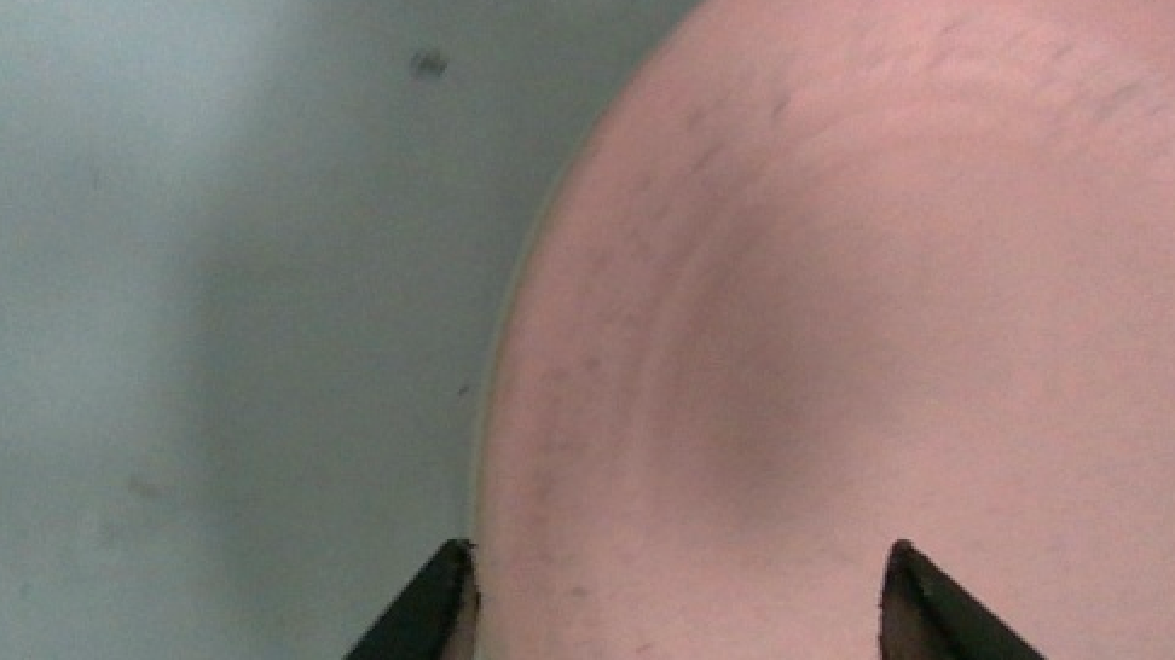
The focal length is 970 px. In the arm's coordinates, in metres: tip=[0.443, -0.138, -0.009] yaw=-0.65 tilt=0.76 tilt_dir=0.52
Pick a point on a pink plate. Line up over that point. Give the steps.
Pink plate: pixel (946, 247)
Where the gripper would land: (519, 533)
Offset right in the picture ≈ 0.095 m
Offset up in the picture ≈ 0.058 m
Picture right, in the arm's axes = (cos(yaw), sin(yaw)) = (cos(-0.65), sin(-0.65)) = (0.796, -0.605)
Picture up, in the arm's axes = (-sin(yaw), cos(yaw)) = (0.605, 0.796)
Move = offset right × picture right + offset up × picture up = 0.095 × (0.796, -0.605) + 0.058 × (0.605, 0.796) = (0.111, -0.011) m
Goal = tip + move = (0.443, -0.138) + (0.111, -0.011) = (0.554, -0.149) m
Length of the move = √(0.111² + (-0.011)²) = 0.112 m
Lined up before the move (within 0.02 m)? 0.112 ≥ 0.02, so no
